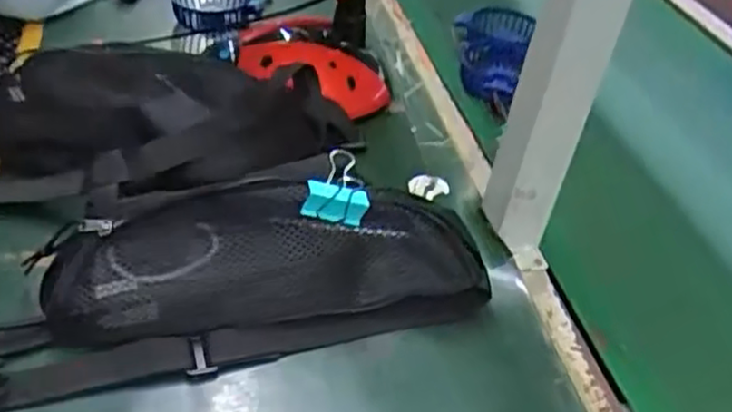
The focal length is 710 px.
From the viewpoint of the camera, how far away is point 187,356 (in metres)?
0.45

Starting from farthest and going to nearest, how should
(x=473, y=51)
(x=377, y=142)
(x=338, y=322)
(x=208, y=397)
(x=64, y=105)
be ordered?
(x=473, y=51)
(x=377, y=142)
(x=64, y=105)
(x=338, y=322)
(x=208, y=397)

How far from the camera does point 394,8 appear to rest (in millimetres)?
857

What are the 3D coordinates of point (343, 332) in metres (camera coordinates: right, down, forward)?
(-0.015, 0.084, 0.475)

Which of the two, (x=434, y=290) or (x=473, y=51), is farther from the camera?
(x=473, y=51)

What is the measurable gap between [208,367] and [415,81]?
38.9 centimetres

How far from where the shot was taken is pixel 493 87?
2.318 feet

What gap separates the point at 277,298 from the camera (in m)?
0.47

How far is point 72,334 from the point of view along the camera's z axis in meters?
0.45

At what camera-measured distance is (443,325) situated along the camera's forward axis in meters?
0.49

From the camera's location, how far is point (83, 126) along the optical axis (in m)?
0.55

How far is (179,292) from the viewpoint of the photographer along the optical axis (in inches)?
18.08

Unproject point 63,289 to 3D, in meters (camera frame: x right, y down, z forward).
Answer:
(-0.193, 0.053, 0.449)

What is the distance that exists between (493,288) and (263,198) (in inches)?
7.08

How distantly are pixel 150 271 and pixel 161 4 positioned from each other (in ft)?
1.52

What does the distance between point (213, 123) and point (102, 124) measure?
83mm

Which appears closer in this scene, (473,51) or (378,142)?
(378,142)

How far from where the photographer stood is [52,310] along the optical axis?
44.8cm

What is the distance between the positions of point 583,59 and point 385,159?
0.23 metres

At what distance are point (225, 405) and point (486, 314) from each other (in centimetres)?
18.6

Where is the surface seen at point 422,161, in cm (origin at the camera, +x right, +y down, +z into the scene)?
(5.2, -4.2, 66.1)

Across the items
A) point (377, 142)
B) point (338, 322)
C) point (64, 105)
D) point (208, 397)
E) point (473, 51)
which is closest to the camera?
point (208, 397)

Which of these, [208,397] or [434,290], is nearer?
[208,397]
